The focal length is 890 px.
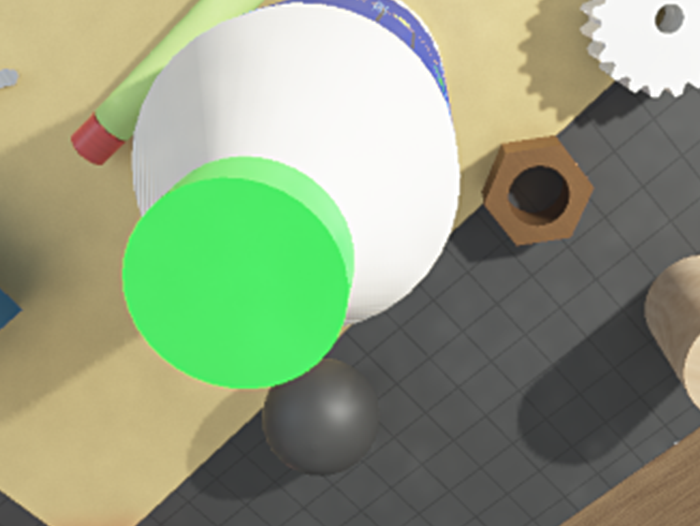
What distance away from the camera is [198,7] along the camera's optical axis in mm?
290

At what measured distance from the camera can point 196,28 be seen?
0.952ft

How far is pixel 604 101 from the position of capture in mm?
300

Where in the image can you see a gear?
(683, 22)

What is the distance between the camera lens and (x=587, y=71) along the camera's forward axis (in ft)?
0.974

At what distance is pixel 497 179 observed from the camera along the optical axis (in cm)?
29.4

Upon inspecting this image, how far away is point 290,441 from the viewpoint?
305 mm

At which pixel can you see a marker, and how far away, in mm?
(220, 5), 287 mm

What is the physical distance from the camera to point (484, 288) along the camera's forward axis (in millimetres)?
325

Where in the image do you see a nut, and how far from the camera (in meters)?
(548, 217), 0.303 meters

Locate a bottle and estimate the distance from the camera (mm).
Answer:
[265,226], 116 mm

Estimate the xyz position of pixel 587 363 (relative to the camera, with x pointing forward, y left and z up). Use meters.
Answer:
(0.331, -0.091, -0.039)

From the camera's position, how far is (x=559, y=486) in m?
0.350
